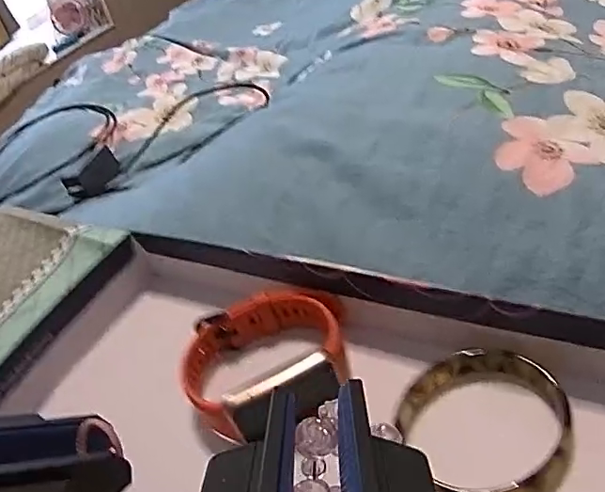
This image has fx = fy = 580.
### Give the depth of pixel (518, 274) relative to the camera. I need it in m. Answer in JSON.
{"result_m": 0.355}

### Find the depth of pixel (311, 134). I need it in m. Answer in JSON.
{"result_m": 0.493}

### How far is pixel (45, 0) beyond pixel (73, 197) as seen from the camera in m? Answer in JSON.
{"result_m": 1.672}

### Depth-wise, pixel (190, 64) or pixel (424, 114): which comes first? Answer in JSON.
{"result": "pixel (424, 114)"}

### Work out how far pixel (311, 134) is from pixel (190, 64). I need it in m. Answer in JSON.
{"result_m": 0.534}

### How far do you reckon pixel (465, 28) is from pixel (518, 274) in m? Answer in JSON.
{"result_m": 0.328}

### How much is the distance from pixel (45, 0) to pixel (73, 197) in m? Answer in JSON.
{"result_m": 2.204}

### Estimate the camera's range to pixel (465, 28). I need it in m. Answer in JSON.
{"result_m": 0.566}

